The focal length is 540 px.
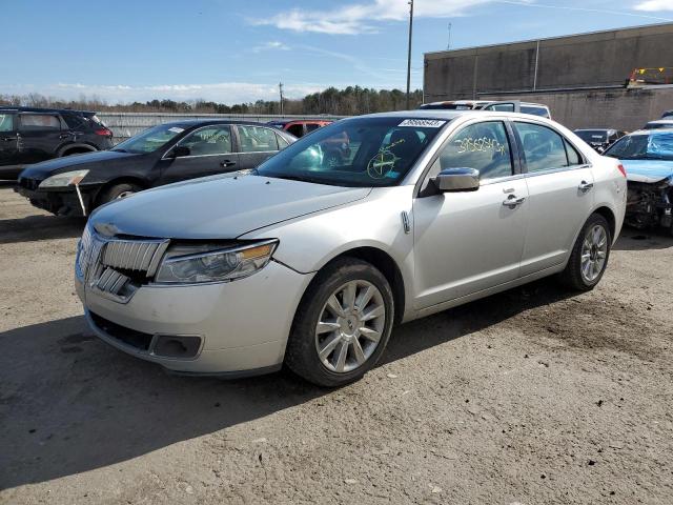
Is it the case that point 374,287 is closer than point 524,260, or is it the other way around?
point 374,287

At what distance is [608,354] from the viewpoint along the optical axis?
12.7 feet

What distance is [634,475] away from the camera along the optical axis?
2547 millimetres

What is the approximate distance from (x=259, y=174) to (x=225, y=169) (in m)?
4.18

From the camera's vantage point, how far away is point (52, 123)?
1222 centimetres

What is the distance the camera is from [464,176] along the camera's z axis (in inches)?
136

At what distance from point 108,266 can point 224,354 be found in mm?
872

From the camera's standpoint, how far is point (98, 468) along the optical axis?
2.56 m

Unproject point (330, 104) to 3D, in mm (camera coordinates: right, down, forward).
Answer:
(-738, -18849, 69500)

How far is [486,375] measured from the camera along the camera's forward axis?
3537 mm

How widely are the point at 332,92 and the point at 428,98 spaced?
49.9 feet

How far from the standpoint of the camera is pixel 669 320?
450 centimetres

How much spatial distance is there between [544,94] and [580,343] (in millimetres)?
36806

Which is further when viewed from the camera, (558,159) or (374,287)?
(558,159)

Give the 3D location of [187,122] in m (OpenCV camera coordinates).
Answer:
(-2.26, -1.97, 8.26)

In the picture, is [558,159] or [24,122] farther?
[24,122]

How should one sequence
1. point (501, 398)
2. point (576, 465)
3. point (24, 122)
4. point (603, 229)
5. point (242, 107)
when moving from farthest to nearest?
point (242, 107) > point (24, 122) > point (603, 229) > point (501, 398) > point (576, 465)

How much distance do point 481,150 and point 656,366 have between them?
6.26ft

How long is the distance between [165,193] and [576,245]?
138 inches

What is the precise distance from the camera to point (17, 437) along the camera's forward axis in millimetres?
2799

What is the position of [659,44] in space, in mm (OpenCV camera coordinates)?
(30587, -19645, 51531)

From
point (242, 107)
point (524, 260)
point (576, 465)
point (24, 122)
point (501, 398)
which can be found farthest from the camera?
point (242, 107)

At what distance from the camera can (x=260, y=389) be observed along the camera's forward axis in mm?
3303
